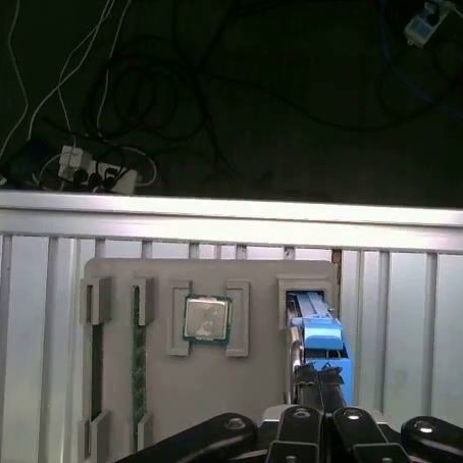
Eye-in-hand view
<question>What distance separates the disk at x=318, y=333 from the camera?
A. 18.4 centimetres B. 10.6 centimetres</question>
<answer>A</answer>
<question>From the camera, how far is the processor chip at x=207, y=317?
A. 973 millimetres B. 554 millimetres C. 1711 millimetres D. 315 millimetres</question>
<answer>D</answer>
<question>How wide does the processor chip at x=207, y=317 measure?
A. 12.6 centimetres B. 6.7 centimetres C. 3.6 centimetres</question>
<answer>C</answer>
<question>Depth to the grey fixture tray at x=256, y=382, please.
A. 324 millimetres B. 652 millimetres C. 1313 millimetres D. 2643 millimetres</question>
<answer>A</answer>
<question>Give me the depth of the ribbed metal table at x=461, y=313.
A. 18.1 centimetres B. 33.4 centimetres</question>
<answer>B</answer>
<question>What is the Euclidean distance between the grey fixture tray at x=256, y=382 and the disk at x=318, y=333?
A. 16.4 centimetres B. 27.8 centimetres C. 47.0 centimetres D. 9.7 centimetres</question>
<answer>A</answer>
